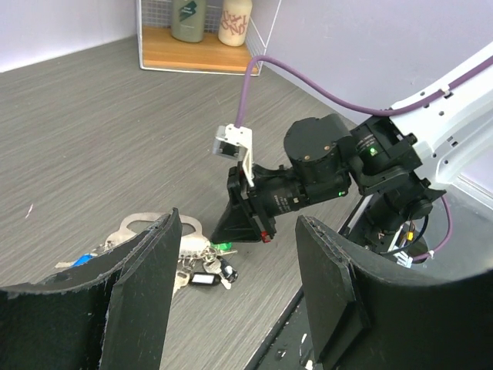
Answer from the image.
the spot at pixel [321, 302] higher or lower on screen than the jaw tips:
Lower.
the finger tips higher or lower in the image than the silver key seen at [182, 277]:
Higher.
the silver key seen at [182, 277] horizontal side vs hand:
Left.
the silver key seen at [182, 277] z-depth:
42.5 cm.
